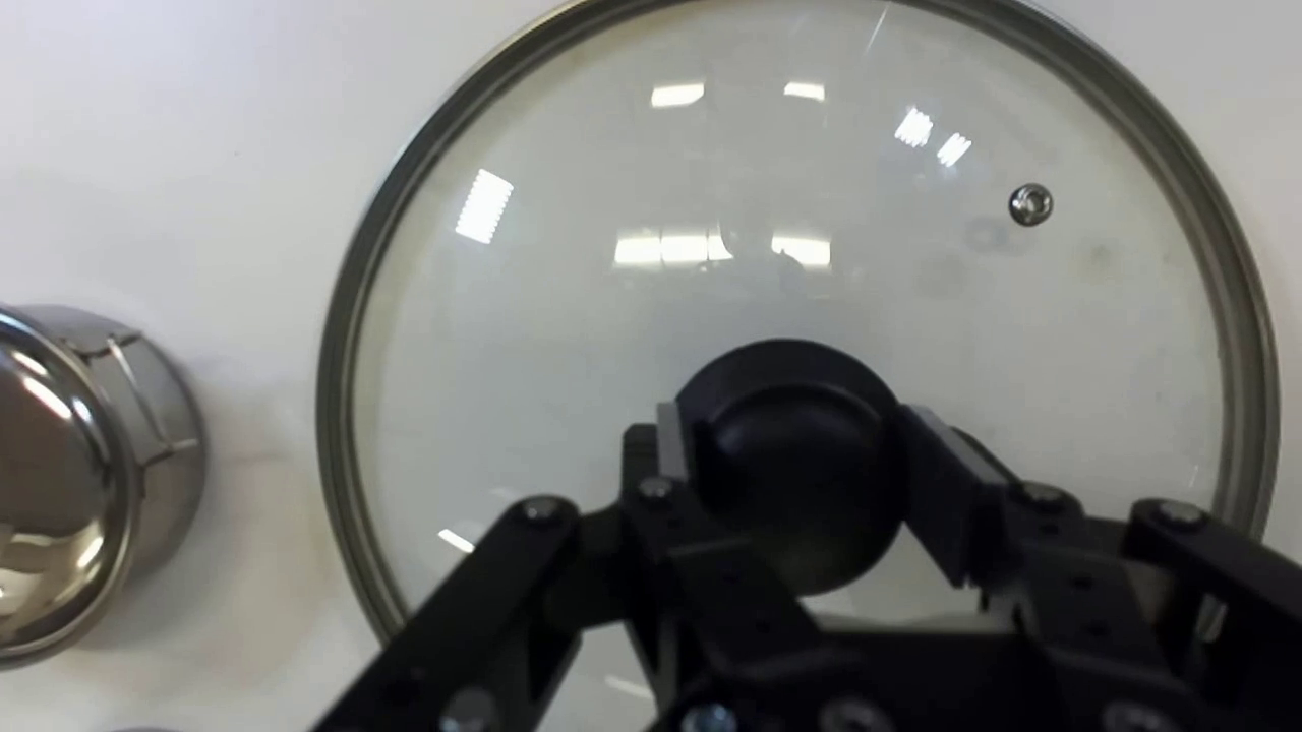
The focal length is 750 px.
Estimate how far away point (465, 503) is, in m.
0.22
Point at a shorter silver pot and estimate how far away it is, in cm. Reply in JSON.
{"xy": [102, 430], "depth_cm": 18.4}
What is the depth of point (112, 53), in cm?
21.2
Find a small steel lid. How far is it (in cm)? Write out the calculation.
Position in the image: (69, 471)
Edge pixels: (70, 351), (70, 643)
Apparent span = 643 − 351 = 292 px
Real span ≈ 7.7 cm
Depth = focal length × real span / apparent span = 750 × 7.7 / 292 = 19.8 cm
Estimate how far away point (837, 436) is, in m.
0.15
